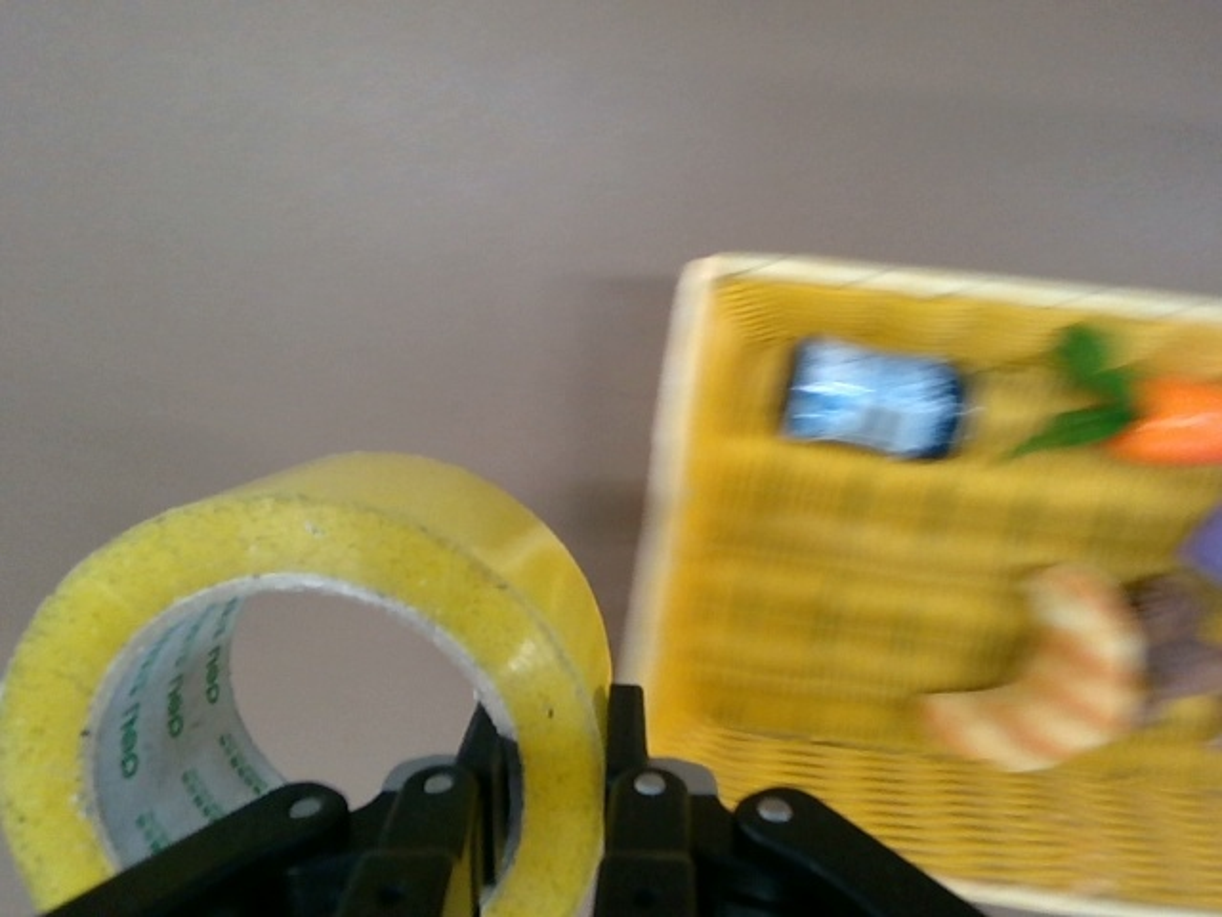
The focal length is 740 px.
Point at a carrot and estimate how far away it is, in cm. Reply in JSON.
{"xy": [1177, 428], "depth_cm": 33.4}
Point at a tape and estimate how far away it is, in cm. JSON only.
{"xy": [128, 749], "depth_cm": 13.8}
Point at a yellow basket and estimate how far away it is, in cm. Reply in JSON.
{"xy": [825, 583], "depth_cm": 39.3}
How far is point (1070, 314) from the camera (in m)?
0.306
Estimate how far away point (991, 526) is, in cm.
38.3
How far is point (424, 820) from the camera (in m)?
0.108
